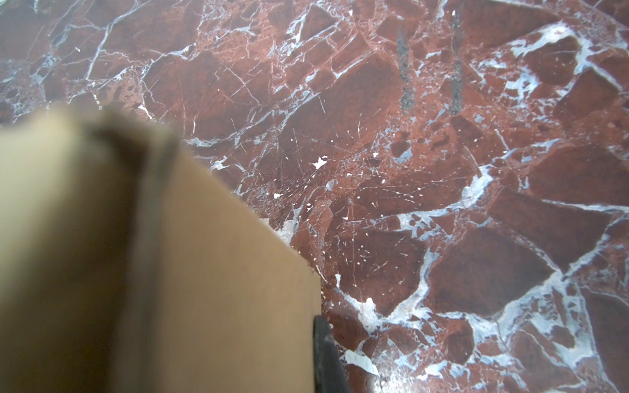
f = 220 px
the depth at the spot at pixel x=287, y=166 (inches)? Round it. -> Roughly 9 in.
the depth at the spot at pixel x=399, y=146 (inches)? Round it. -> Roughly 8 in.
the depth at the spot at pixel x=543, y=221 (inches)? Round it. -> Roughly 7 in.
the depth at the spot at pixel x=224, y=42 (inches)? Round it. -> Roughly 10 in.
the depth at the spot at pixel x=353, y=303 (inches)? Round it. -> Roughly 7 in.
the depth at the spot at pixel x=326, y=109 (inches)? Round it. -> Roughly 9 in.
